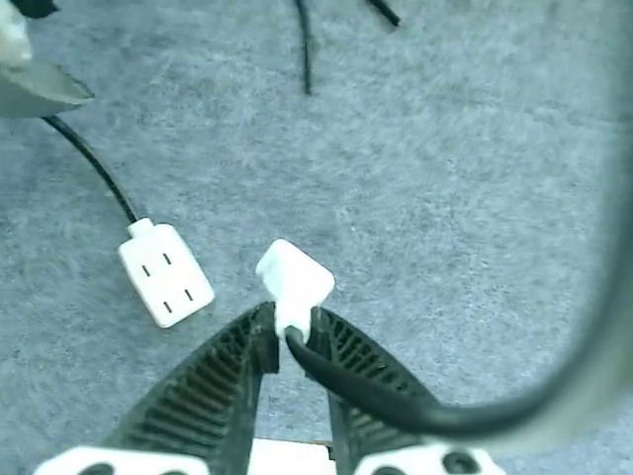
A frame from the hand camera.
The spot at pixel (297, 267) is how far from the camera? Round it. Tell me briefly. Answer: Roughly 14 cm.
The outlet socket @ (166, 273) is less than 10 cm from camera, true? Answer: Nope
need distance the outlet socket @ (166, 273) to the spot at pixel (151, 189)
Round it. Tell me briefly. Answer: Best guess: 5 cm.
